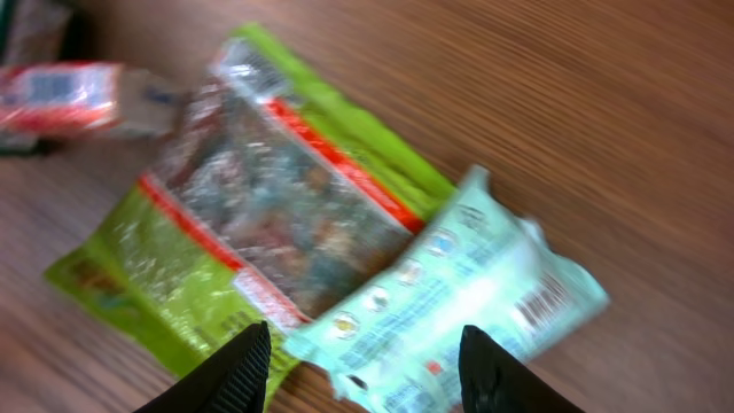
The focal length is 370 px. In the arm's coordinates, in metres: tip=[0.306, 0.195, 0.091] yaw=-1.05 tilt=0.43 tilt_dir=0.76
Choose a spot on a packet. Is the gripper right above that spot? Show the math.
Packet: pixel (258, 224)
Spot straight below the gripper: (381, 280)
Gap right in the image: about -0.064 m
Gap up in the image: about 0.024 m
Image right, in the arm's axes = (cos(yaw), sin(yaw)) = (cos(-1.05), sin(-1.05)) = (0.498, -0.867)
Image up, in the arm's axes = (-sin(yaw), cos(yaw)) = (0.867, 0.498)
Move = gap right * image right + gap up * image up = -0.064 * (0.498, -0.867) + 0.024 * (0.867, 0.498) = (-0.011, 0.067) m
New position = tip + move = (0.306, 0.195) + (-0.011, 0.067) = (0.295, 0.262) m
Length of the move = sqrt((-0.011)^2 + 0.067^2) = 0.068 m
Lined up (within 0.02 m)? 0.068 >= 0.02, so no
